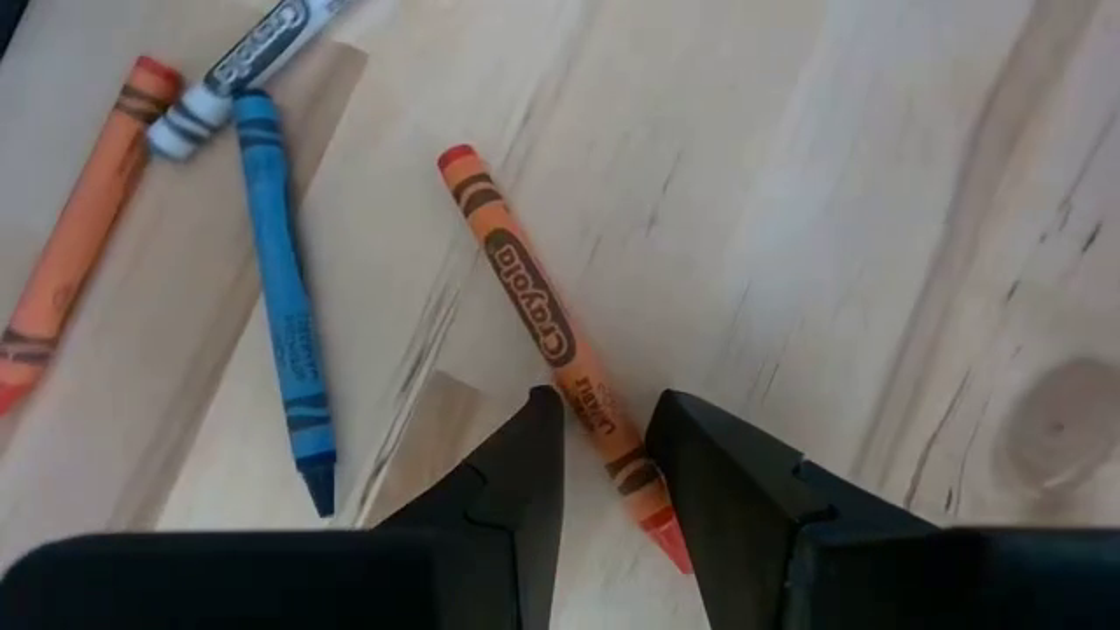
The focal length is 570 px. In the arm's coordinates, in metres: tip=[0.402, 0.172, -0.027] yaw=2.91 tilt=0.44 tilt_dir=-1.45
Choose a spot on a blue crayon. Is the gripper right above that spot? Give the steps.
Blue crayon: pixel (298, 356)
Going straight down, the gripper lands at: (626, 410)
Offset right in the picture ≈ -0.052 m
Offset up in the picture ≈ 0.010 m
Picture right, in the arm's axes = (cos(yaw), sin(yaw)) = (cos(2.91), sin(2.91)) = (-0.973, 0.230)
Picture up, in the arm's axes = (-sin(yaw), cos(yaw)) = (-0.230, -0.973)
Move = offset right × picture right + offset up × picture up = -0.052 × (-0.973, 0.230) + 0.010 × (-0.230, -0.973) = (0.048, -0.022) m
New position = tip + move = (0.402, 0.172) + (0.048, -0.022) = (0.450, 0.150) m
Distance to move = √(0.048² + (-0.022)²) = 0.053 m
Lined up (within 0.02 m)? 0.053 ≥ 0.02, so no
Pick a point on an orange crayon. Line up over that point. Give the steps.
Orange crayon: pixel (566, 349)
Going straight down, the gripper lands at: (626, 410)
Offset right in the picture ≈ -0.008 m
Offset up in the picture ≈ 0.012 m
Picture right, in the arm's axes = (cos(yaw), sin(yaw)) = (cos(2.91), sin(2.91)) = (-0.973, 0.230)
Picture up, in the arm's axes = (-sin(yaw), cos(yaw)) = (-0.230, -0.973)
Move = offset right × picture right + offset up × picture up = -0.008 × (-0.973, 0.230) + 0.012 × (-0.230, -0.973) = (0.005, -0.014) m
New position = tip + move = (0.402, 0.172) + (0.005, -0.014) = (0.407, 0.158) m
Distance to move = √(0.005² + (-0.014)²) = 0.015 m
Lined up before the move (within 0.02 m)? 0.015 < 0.02, so yes
